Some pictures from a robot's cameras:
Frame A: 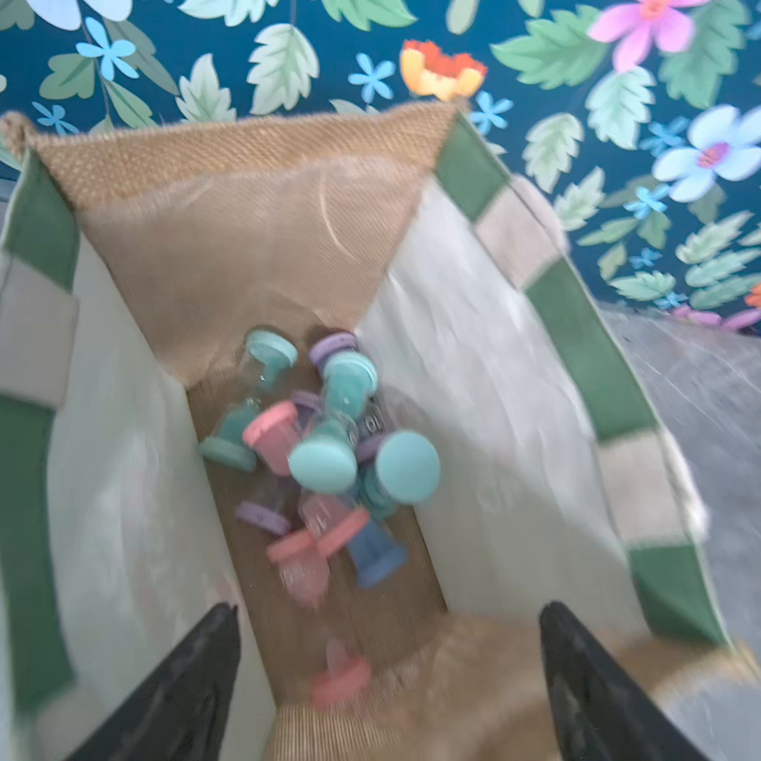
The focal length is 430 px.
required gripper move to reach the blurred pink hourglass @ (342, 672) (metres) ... 0.038 left / 0.210 down / 0.114 forward
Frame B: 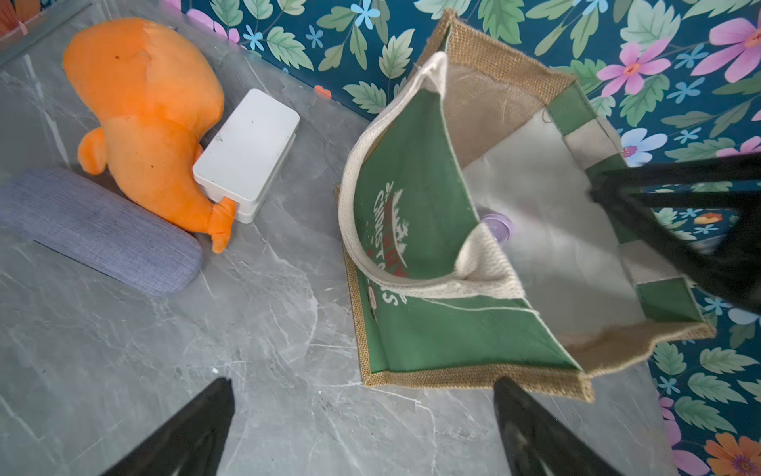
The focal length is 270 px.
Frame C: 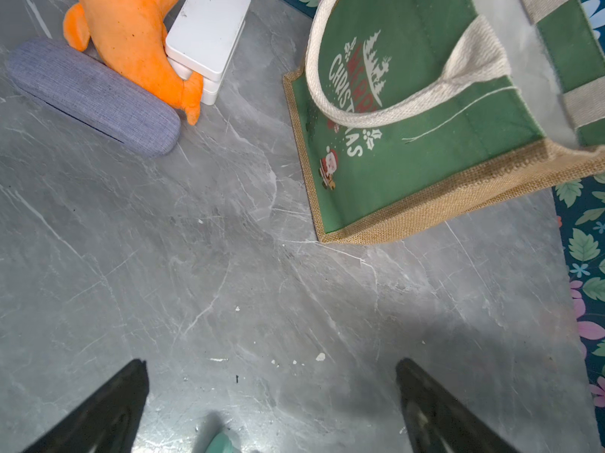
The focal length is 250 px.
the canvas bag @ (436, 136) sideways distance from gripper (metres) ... 0.124 right
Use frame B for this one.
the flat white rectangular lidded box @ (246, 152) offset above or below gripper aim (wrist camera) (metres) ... 0.035 up
